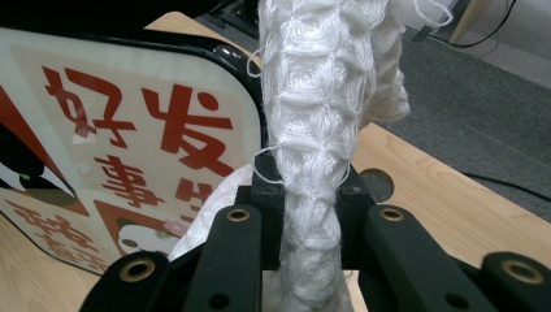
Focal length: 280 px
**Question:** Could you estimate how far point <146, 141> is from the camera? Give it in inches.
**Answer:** 6.0 in

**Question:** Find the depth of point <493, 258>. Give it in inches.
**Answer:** 2.3 in

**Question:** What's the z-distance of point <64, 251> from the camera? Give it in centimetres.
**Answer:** 31.6 cm

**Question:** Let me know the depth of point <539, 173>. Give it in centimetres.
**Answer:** 102.5 cm

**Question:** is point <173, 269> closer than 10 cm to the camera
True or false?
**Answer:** True

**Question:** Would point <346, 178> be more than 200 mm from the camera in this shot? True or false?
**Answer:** False

